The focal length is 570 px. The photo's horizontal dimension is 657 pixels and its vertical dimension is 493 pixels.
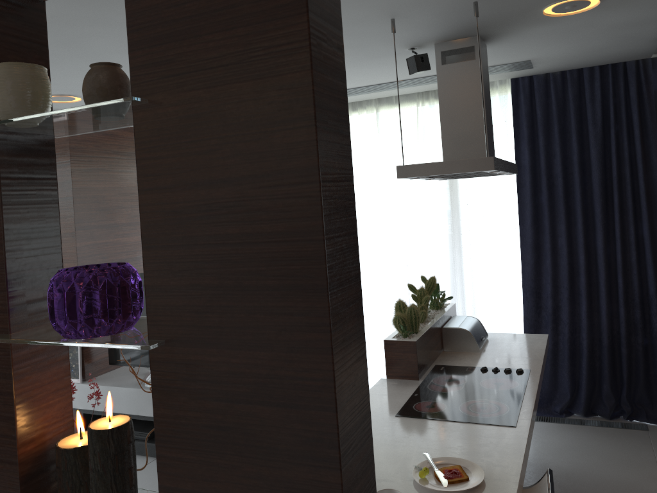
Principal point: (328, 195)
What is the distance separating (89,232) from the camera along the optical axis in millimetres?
4397

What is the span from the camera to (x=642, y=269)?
4.07m

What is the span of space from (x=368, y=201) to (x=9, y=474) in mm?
4101

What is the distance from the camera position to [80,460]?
34.3 inches

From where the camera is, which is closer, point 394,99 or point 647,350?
point 647,350

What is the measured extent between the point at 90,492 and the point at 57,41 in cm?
233

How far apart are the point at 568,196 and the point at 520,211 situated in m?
0.36

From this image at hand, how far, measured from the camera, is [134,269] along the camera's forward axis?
2.88 feet

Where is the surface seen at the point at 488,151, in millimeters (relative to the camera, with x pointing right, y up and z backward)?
(861, 240, -3048)

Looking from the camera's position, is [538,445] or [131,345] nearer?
[131,345]

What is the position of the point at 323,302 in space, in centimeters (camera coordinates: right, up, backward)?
(-1, -12, -66)

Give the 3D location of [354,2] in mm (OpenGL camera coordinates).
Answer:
(110, 822, -2408)

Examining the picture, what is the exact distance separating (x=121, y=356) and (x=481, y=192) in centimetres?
305

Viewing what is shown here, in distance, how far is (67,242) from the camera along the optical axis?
431 cm

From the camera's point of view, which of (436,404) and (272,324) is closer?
(272,324)

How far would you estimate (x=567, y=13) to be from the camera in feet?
9.09

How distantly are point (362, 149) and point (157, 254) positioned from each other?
13.7 feet

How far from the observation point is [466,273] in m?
4.57

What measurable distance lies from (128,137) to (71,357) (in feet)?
5.98

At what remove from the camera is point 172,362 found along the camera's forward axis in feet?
2.48

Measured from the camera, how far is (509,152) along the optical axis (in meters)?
4.37

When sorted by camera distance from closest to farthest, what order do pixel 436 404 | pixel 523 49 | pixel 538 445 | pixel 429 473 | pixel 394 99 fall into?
pixel 429 473
pixel 436 404
pixel 523 49
pixel 538 445
pixel 394 99

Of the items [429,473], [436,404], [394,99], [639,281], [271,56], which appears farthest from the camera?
[394,99]
